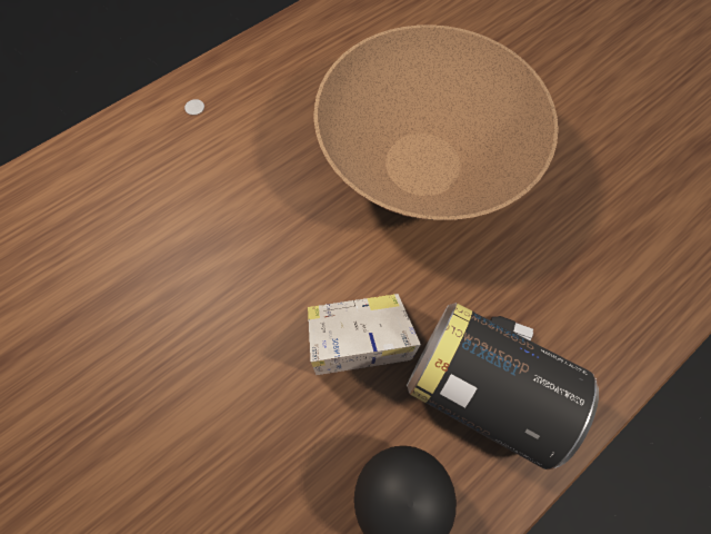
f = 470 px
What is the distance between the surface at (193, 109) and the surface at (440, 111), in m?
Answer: roughly 0.245 metres
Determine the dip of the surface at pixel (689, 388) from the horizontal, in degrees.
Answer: roughly 0°
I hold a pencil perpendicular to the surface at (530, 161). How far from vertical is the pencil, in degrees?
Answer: roughly 54°
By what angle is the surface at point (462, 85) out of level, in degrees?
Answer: roughly 48°
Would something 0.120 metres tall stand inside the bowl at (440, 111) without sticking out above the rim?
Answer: nope
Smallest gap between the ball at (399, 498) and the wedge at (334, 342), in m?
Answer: roughly 0.062 metres
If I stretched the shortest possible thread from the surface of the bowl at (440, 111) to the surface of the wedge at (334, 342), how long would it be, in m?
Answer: roughly 0.070 metres
